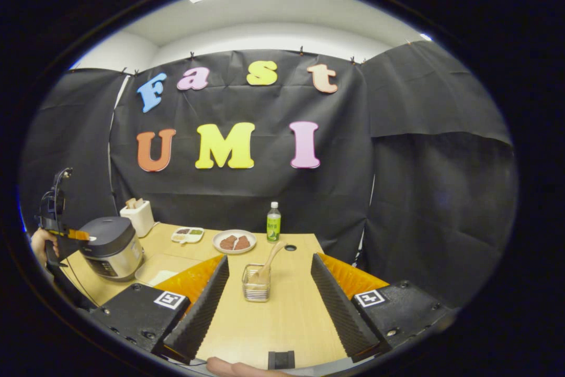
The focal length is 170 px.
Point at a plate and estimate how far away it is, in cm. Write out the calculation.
Pixel: (235, 232)
Edge pixels: (212, 241), (256, 241)
Apparent span = 256 - 212 = 44 px
Actual span ~ 20.0 cm
Depth = focal length * actual span / apparent span = 170 * 20.0 / 44 = 77.3 cm
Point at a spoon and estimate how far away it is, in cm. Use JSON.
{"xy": [258, 278], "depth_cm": 42.5}
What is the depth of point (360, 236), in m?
1.005
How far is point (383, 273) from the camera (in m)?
0.718
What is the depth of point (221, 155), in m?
0.955
